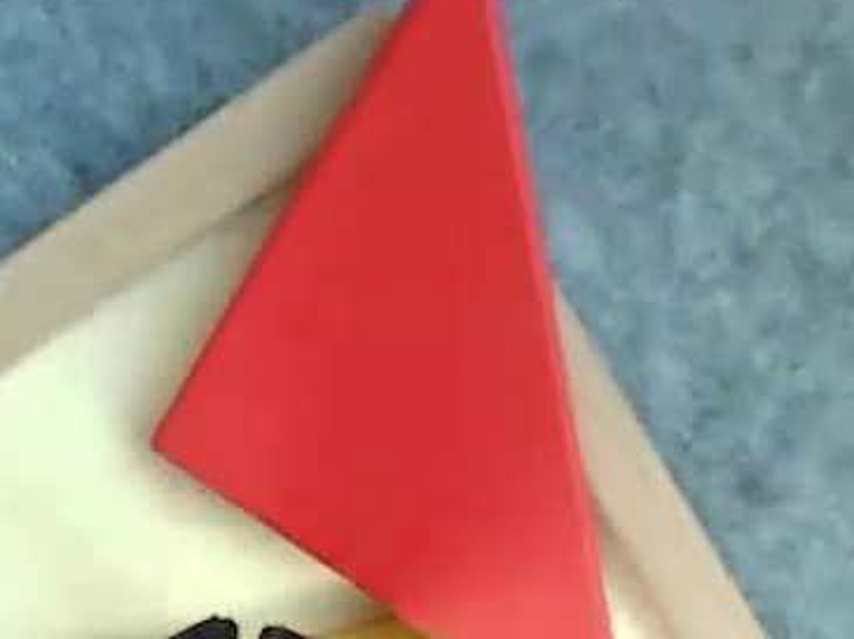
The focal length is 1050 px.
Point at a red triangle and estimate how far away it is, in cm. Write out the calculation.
Location: (370, 399)
Endpoints: (180, 399), (555, 332)
Size in the image = sqrt((555 - 180)**2 + (399 - 332)**2) = 381 px
Actual size ~ 4.3 cm
Depth = focal length * actual size / size in the image = 1050 * 4.3 / 381 = 11.9 cm
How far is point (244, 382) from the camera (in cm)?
12.0
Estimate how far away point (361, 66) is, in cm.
11.6
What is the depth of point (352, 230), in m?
0.112
